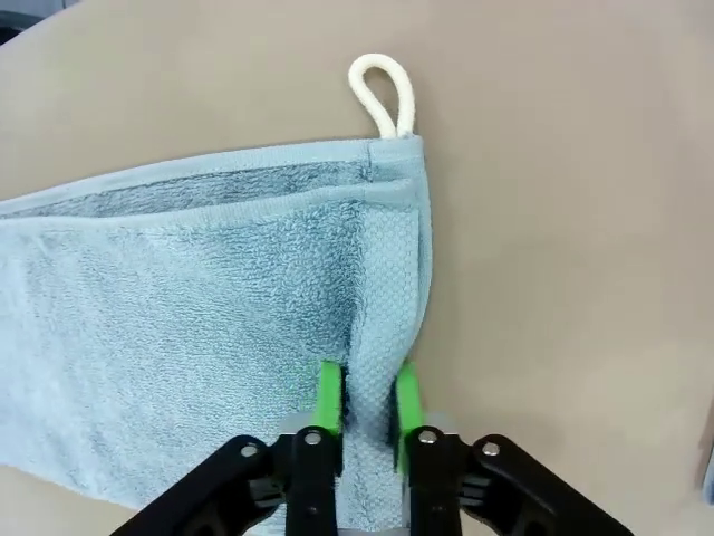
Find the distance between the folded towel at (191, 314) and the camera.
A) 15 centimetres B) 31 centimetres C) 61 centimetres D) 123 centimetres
A) 15 centimetres
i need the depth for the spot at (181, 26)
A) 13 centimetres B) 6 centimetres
A) 13 centimetres
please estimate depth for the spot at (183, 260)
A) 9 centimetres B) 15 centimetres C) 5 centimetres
B) 15 centimetres
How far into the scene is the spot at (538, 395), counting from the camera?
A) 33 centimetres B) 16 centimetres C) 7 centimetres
B) 16 centimetres
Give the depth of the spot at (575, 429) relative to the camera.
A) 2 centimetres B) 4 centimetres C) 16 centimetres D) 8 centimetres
C) 16 centimetres
